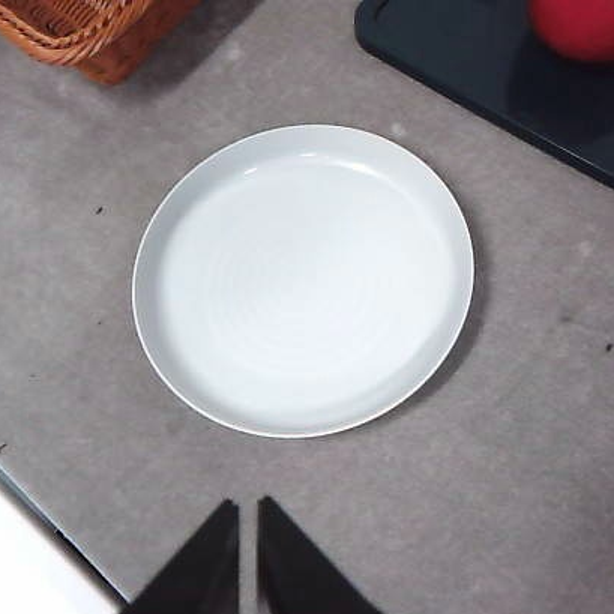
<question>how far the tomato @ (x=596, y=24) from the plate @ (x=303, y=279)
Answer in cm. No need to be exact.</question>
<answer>Somewhere around 19 centimetres.</answer>
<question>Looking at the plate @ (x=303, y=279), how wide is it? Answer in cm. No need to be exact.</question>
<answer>It measures about 19 centimetres.</answer>
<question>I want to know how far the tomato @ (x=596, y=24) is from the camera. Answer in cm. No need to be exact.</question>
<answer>Around 34 centimetres.</answer>
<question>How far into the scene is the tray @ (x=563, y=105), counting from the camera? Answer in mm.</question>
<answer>Looks like 380 millimetres.</answer>
